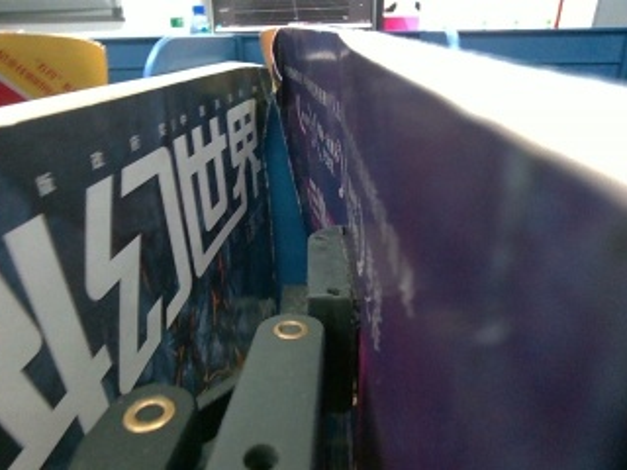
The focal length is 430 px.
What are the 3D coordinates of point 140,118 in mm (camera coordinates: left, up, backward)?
(37, 25, -92)

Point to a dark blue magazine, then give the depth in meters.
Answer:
(104, 255), 0.081 meters

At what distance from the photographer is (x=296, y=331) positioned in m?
0.078

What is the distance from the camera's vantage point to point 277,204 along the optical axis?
0.216 metres

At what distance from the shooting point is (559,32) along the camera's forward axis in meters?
0.170

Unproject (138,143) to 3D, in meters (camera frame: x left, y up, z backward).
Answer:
(0.037, 0.019, -0.091)

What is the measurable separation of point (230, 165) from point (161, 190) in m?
0.051

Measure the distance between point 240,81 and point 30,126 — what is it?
10.6 centimetres

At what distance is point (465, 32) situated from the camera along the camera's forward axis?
17.6 cm

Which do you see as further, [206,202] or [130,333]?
[206,202]

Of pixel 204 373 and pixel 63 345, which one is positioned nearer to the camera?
pixel 63 345

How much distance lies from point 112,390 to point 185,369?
0.112ft

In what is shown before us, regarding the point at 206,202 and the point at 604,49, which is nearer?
the point at 206,202

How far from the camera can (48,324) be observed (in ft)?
0.218

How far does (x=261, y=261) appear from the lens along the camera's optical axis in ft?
0.649

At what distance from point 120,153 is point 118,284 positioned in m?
0.026

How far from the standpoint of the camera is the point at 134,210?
0.090 metres

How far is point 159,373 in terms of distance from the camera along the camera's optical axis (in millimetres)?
102
